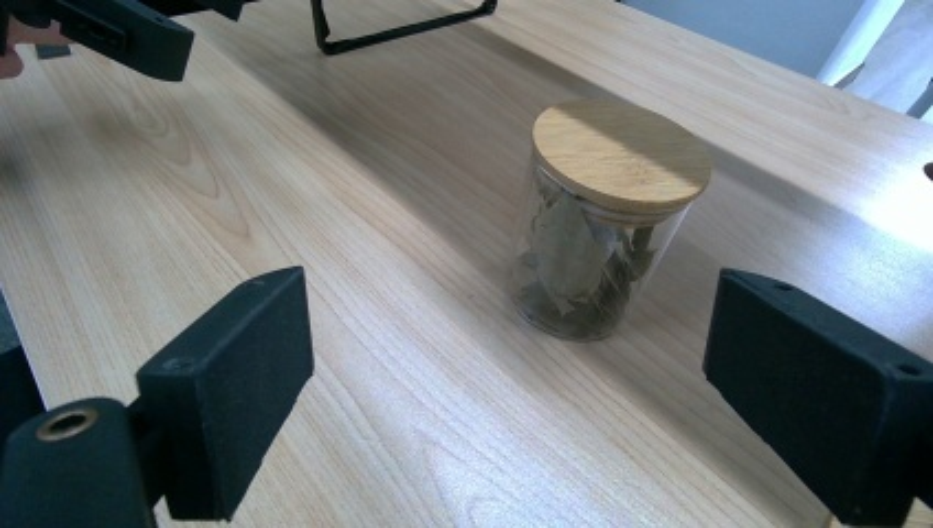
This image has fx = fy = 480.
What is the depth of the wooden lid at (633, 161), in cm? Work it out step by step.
Real span ≈ 6.5 cm
Edges: (533, 128), (704, 185)
Apparent span = √((704 - 533)² + (185 - 128)²) = 180 px
Distance = focal length · real span / apparent span = 480 · 6.5 / 180 = 17.3 cm
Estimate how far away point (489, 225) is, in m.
0.270
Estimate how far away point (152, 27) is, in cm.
17.6
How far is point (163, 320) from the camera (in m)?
0.210
